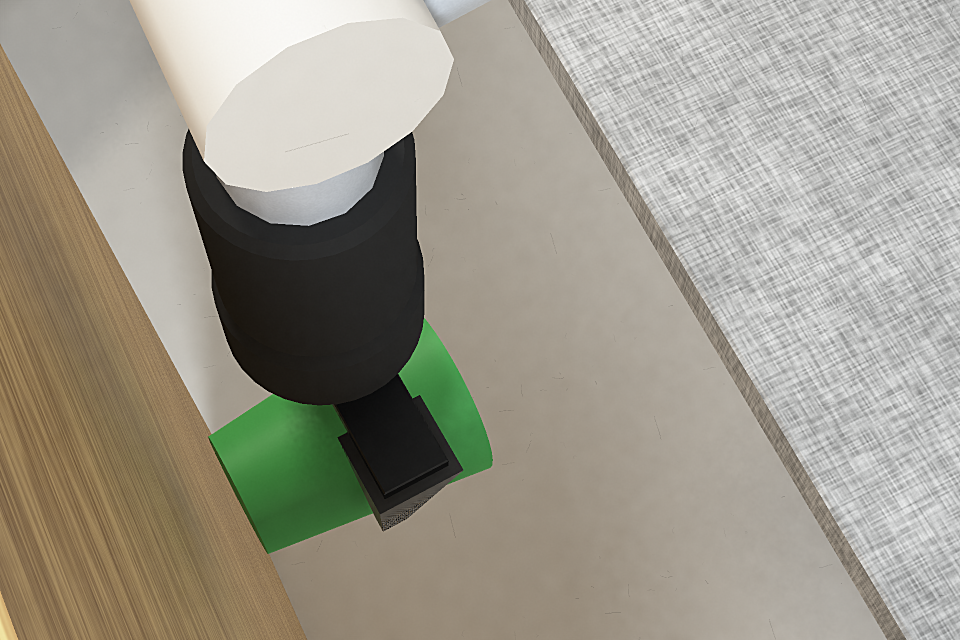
Input: which is deeper the surface at (691, 409) or the surface at (889, 250)
Output: The surface at (691, 409)
Input: 50 inches — is the surface at (449, 367) closer than that to the camera?
Output: Yes
Input: Now determine: the surface at (269, 492) or the surface at (427, 416), which is farther from the camera?
Output: The surface at (269, 492)
Input: How far away does the surface at (321, 395) sit from the point where this was shot? Give it in inches.
Output: 19.5 inches
Input: Range to the surface at (426, 118)? Give it in inches.
Output: 67.6 inches
Input: Let me check the distance from the surface at (449, 367) to the surface at (321, 395). Give it in inches.
Output: 5.0 inches
